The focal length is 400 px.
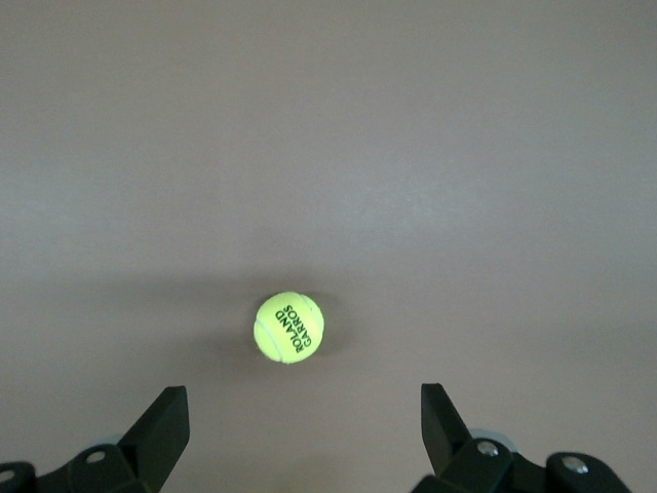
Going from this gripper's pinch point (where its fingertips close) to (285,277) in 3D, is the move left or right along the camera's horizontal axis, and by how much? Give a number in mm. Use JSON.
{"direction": "left", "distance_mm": 36}

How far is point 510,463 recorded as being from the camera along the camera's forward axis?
99mm

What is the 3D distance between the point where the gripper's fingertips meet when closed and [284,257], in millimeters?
259

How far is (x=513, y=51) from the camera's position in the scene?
1.335 ft

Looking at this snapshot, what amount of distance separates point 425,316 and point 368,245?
0.315 ft

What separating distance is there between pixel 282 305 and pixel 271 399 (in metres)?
0.12

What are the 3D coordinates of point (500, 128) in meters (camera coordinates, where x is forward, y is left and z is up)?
(0.410, -0.176, 0.124)

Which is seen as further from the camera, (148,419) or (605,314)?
(605,314)

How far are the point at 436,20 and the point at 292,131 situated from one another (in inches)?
7.42

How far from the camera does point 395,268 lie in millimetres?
416

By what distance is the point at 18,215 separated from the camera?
412 mm

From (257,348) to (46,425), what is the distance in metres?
0.24

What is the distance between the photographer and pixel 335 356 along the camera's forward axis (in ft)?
1.38

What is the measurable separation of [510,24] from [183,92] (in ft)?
1.13

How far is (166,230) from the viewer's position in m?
0.41

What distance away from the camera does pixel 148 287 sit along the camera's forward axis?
0.42 metres

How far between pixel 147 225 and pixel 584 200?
1.503 ft

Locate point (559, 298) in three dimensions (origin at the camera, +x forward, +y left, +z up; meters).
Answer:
(0.417, -0.242, -0.053)

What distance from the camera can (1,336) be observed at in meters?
0.42

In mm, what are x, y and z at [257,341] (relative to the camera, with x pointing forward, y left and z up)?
(378, 70, -89)

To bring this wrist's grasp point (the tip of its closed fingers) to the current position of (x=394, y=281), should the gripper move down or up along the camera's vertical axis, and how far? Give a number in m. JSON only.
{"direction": "up", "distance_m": 0.024}

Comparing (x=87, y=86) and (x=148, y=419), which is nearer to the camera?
(x=148, y=419)

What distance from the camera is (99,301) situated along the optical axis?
41.6cm

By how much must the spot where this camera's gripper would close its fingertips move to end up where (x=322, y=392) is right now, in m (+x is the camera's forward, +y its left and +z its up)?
(0.257, -0.002, -0.094)
